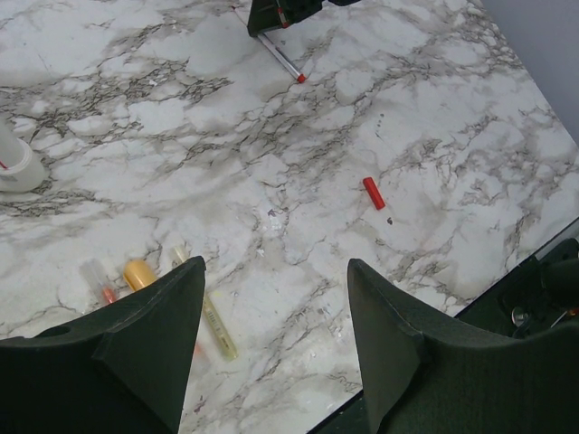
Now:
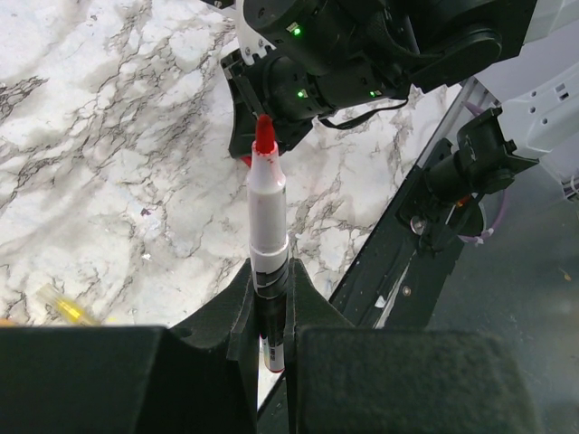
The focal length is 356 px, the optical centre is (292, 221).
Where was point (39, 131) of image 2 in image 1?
[214, 120]
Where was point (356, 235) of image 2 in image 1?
[452, 303]
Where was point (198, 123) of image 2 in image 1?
[338, 151]
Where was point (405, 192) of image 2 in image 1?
[514, 279]
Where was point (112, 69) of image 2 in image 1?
[284, 86]
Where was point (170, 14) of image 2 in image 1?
[343, 54]
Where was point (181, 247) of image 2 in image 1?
[291, 254]
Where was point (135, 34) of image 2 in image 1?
[310, 63]
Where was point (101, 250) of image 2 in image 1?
[227, 233]
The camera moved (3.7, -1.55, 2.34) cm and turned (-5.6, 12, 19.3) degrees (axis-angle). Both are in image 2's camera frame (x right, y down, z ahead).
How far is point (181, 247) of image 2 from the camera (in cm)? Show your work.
Same point in image 1: (291, 254)
Lens distortion: small
With the camera's turn undone = (291, 254) rotated by (5.6, -12, -19.3) degrees = (222, 231)
Parallax in x = 222 - 181 = 41 px
Pixels from centre = 222 - 292 = -70 px
Depth = (focal length * move right - pixels from centre * move ahead) / parallax = (356 * 3.7 - (-70) * 2.34) / 41 = (1317.2 - (-163.8)) / 41 = 1481 / 41 = 36.1 cm
